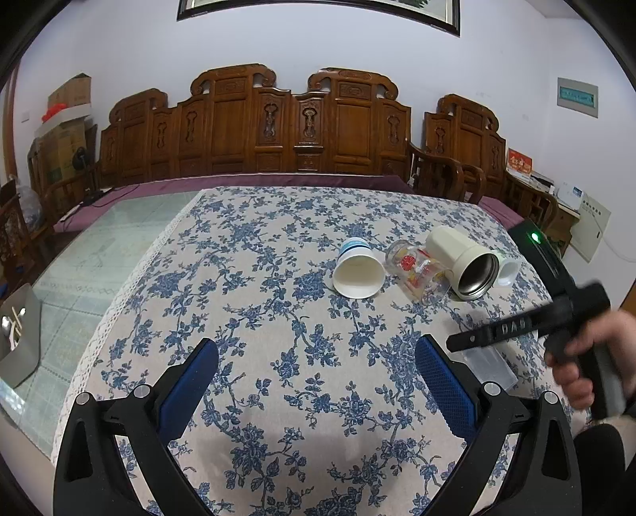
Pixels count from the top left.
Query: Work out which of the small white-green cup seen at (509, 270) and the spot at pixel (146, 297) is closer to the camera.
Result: spot at pixel (146, 297)
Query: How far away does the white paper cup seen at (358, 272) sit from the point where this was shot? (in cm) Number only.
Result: 32.9
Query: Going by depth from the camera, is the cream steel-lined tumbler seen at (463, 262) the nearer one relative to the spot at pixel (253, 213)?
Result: Yep
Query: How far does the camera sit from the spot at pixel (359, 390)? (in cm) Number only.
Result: 23.2
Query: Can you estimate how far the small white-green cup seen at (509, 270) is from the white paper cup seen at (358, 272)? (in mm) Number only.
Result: 322
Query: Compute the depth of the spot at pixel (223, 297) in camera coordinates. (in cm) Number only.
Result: 33.1
